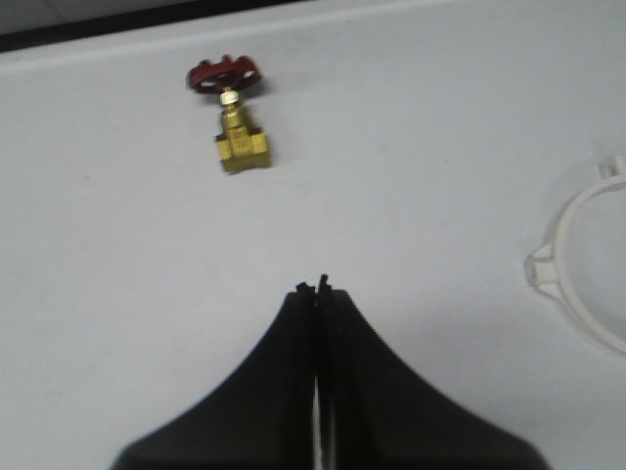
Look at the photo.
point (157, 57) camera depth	366 mm.
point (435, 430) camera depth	64 mm.
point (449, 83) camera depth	361 mm.
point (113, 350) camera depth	308 mm.
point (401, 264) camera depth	323 mm.
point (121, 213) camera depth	333 mm.
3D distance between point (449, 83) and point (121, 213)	256 mm.
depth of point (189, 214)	333 mm.
